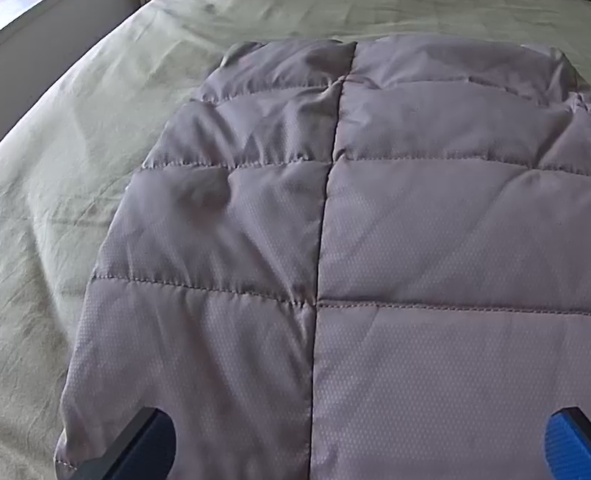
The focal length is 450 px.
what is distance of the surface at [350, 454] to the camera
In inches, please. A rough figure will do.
Roughly 5 inches
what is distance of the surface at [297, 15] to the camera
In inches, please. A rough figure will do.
Roughly 22 inches
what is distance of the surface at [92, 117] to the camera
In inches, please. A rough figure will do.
Roughly 17 inches
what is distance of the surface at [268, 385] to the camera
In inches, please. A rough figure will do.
Roughly 6 inches
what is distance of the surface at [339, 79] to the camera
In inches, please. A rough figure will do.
Roughly 10 inches
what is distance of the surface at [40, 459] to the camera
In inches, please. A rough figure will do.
Roughly 7 inches
